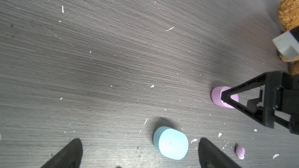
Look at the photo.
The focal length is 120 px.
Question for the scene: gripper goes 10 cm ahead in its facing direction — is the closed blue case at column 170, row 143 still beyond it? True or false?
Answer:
false
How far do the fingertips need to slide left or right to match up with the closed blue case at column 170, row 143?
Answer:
right by 0.051 m
